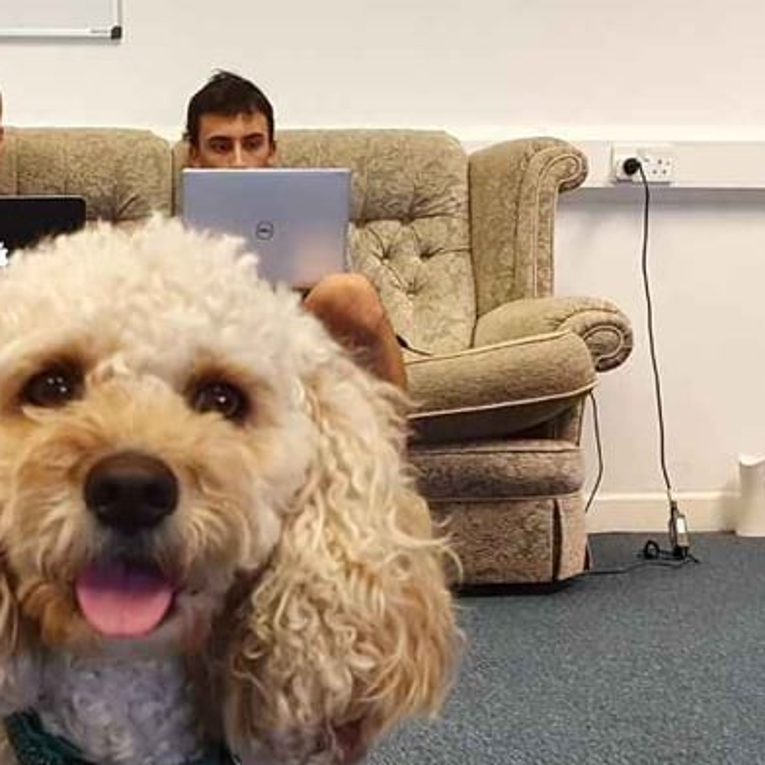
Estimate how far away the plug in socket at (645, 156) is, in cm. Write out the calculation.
Endpoints: (610, 164), (675, 165)
Real size ≈ 17.4 cm
Apparent size = √((675 − 610)² + (165 − 164)²) = 65 px
Focal length ≈ 1360 px
Distance = focal length × real size ÷ apparent size = 1360 × 17.4 ÷ 65 = 364.1 cm
